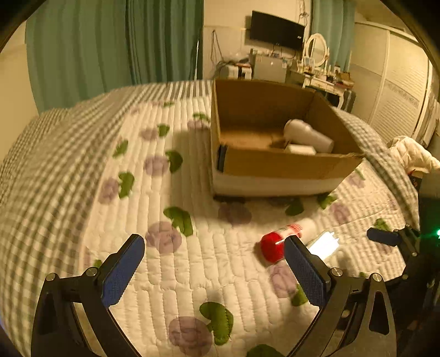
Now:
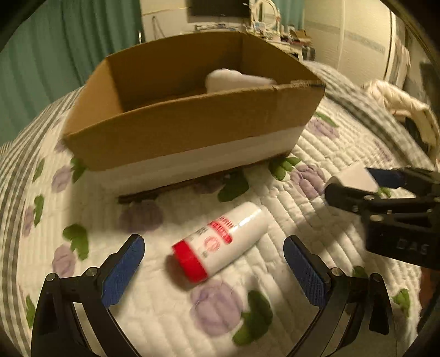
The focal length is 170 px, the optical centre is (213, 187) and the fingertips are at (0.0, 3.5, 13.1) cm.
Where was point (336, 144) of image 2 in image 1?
[361, 192]
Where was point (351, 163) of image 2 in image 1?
[368, 207]
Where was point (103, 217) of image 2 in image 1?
[203, 207]
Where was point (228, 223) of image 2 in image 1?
[299, 226]
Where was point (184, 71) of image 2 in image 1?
[267, 111]
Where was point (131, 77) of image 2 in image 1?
[227, 104]
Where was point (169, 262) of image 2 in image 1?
[256, 247]
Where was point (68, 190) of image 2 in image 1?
[166, 177]
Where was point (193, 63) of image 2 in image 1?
[276, 106]
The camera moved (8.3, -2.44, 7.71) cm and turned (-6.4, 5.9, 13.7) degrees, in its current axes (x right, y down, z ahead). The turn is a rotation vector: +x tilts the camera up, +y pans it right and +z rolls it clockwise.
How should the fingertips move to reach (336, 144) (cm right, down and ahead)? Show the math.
Same point in image 1: (361, 192)
Lens distortion: too large to triangulate
Depth ≈ 18.0 cm
Right of the camera ≈ 16.7 cm
Down from the camera ≈ -5.8 cm
From the fingertips = (right, down, depth) − fingertips = (16.7, -5.8, 18.0) − (0.0, 3.5, 13.1) = (16.7, -9.3, 4.9) cm
Would closing now pinch that exact spot? no
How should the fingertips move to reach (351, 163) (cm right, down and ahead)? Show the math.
Same point in image 1: (368, 207)
Lens distortion: too large to triangulate
Depth ≈ 16.1 cm
Right of the camera ≈ 17.5 cm
Down from the camera ≈ -3.1 cm
From the fingertips = (right, down, depth) − fingertips = (17.5, -3.1, 16.1) − (0.0, 3.5, 13.1) = (17.5, -6.6, 3.0) cm
Would closing now pinch that exact spot? no
